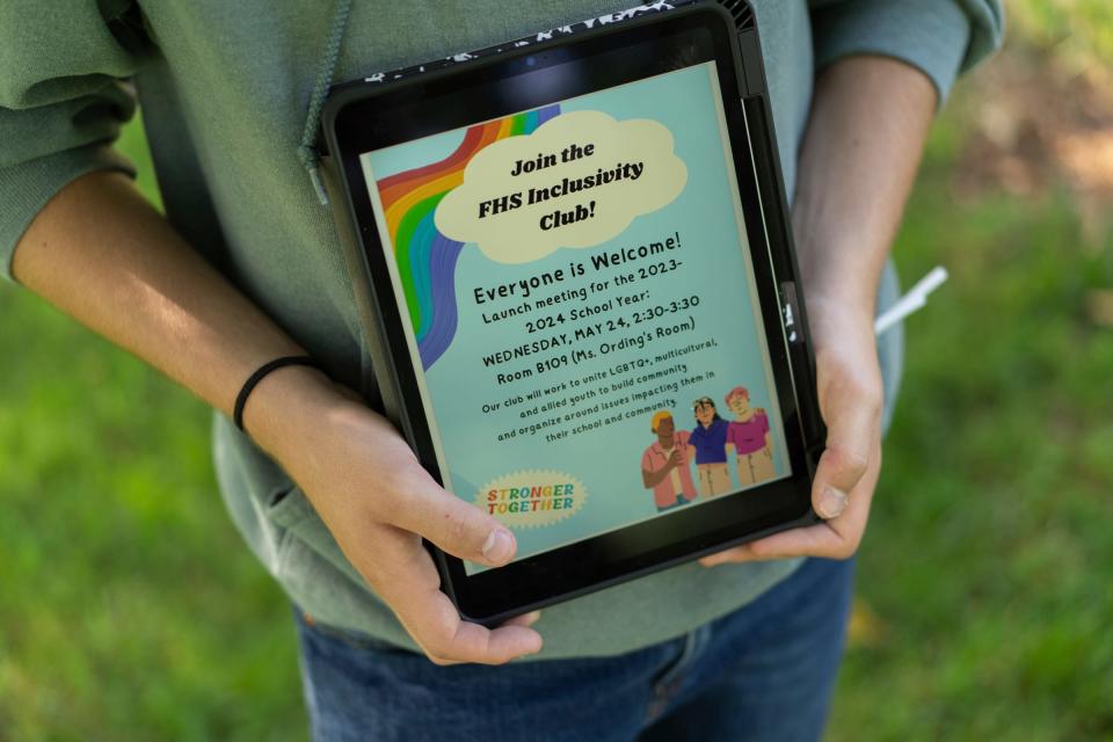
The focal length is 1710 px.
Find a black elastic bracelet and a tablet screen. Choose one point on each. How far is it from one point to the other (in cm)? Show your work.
Black elastic bracelet: at (263, 373), depth ~ 78.8 cm
Tablet screen: at (582, 308), depth ~ 75.8 cm
Gap in the image plane ~ 14.9 cm
Depth gap = 78.8 - 75.8 = 3.0 cm
Straight-line distance = sqrt(gap in the image plane**2 + depth gap**2) = sqrt(14.9**2 + 3.0**2) = 15.2 cm
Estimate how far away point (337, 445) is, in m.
0.752
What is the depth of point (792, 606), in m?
0.967
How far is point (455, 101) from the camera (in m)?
0.707
